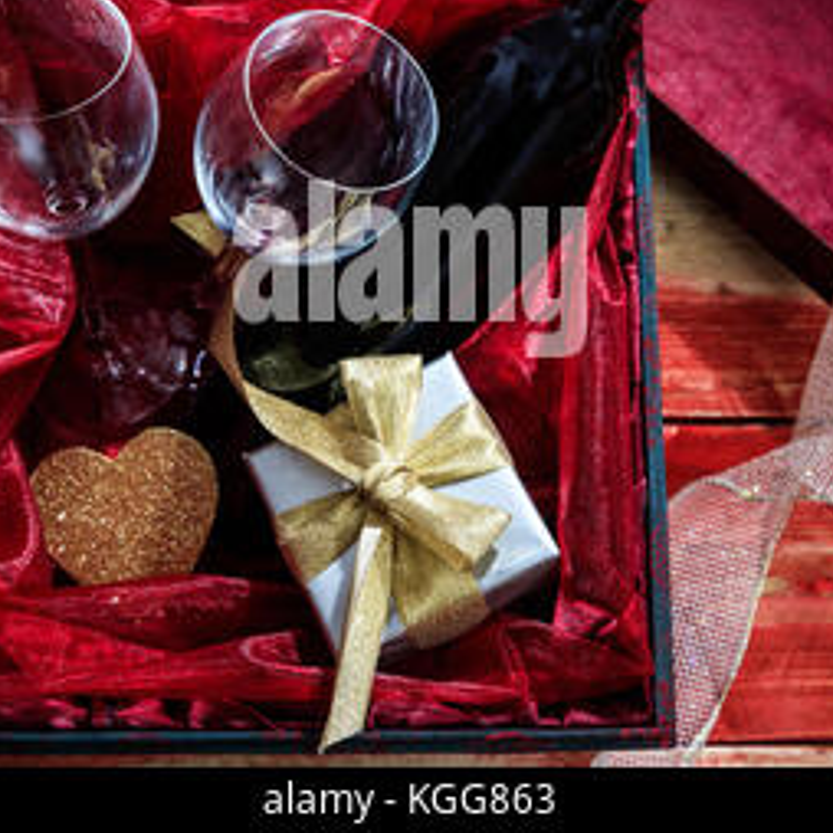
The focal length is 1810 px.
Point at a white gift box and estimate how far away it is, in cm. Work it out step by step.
Location: (483, 490)
Edge pixels: (264, 496), (546, 529)
Span in the image = √((546 − 264)² + (529 − 496)²) = 284 px
True span ≈ 11.5 cm
Distance from the camera = focal length × true span / span in the image = 1810 × 11.5 / 284 = 73.3 cm
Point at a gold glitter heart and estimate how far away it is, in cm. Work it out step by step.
Location: (126, 506)
Edge pixels: (44, 523), (214, 490)
Span in the image = √((214 − 44)² + (523 − 490)²) = 173 px
True span ≈ 7.4 cm
Distance from the camera = focal length × true span / span in the image = 1810 × 7.4 / 173 = 77.4 cm
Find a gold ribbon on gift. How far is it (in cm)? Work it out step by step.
Location: (385, 509)
Edge pixels: (349, 362), (362, 729)
Span in the image = √((362 − 349)² + (729 − 362)²) = 367 px
True span ≈ 14.6 cm
Distance from the camera = focal length × true span / span in the image = 1810 × 14.6 / 367 = 72.0 cm
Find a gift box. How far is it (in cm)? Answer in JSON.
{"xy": [244, 582], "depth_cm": 74.6}
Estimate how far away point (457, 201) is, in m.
0.787
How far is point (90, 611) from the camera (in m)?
0.731
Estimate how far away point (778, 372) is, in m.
0.889
